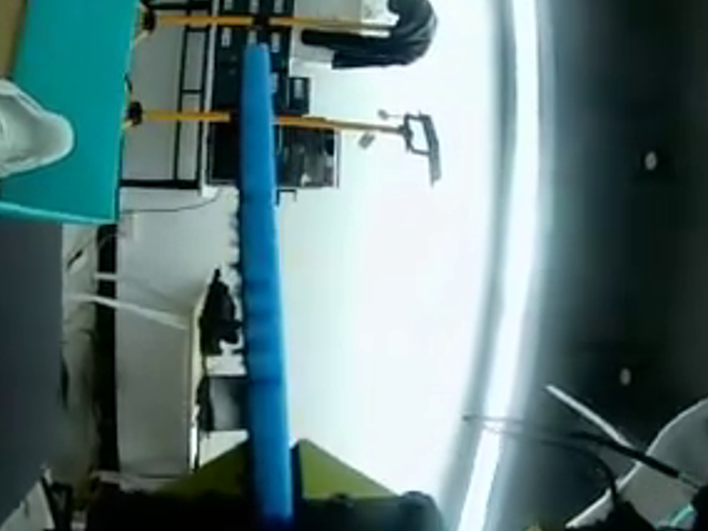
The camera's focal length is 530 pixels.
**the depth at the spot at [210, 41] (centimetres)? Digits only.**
238.4

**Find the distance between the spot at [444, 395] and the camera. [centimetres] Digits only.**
332.2

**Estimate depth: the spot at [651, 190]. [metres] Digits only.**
2.903

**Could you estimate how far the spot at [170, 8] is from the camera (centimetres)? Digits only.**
264.3

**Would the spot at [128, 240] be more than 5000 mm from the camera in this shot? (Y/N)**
N

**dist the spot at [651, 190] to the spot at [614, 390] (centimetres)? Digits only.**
130.5

